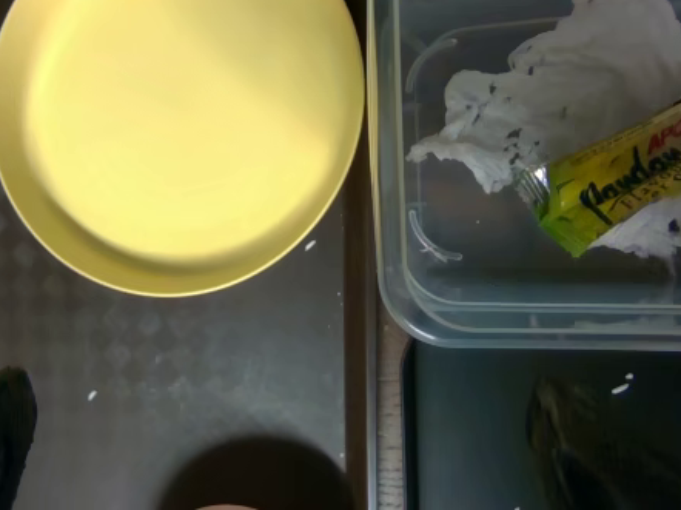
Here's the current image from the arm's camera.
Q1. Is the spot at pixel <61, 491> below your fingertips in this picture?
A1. yes

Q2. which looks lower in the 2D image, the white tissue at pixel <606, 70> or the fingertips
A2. the fingertips

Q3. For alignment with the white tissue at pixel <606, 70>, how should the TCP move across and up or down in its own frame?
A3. 134 mm right, 47 mm up

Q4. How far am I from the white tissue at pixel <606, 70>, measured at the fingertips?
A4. 200 mm

